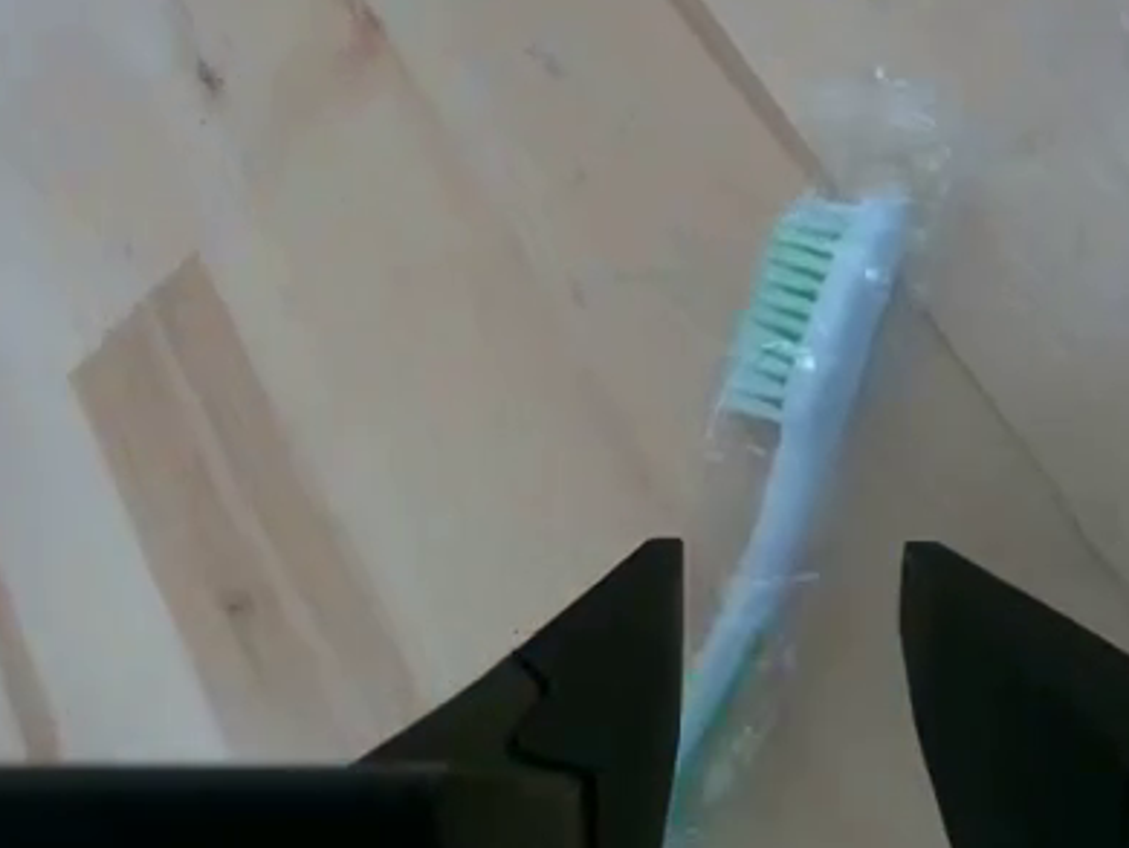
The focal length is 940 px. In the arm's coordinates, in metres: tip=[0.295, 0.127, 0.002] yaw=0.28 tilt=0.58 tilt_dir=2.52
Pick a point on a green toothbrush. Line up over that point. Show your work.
Green toothbrush: at (788, 458)
Where the gripper would land: (824, 571)
Gap right in the image ≈ -0.004 m
Gap up in the image ≈ 0.014 m
Image right, in the arm's axes = (cos(yaw), sin(yaw)) = (cos(0.28), sin(0.28)) = (0.961, 0.276)
Image up, in the arm's axes = (-sin(yaw), cos(yaw)) = (-0.276, 0.961)
Move = gap right × image right + gap up × image up = -0.004 × (0.961, 0.276) + 0.014 × (-0.276, 0.961) = (-0.008, 0.012) m
New position = tip + move = (0.295, 0.127) + (-0.008, 0.012) = (0.287, 0.139) m
Distance to move = √((-0.008)² + 0.012²) = 0.014 m
Lined up before moving (within 0.02 m)? 0.014 < 0.02, so yes
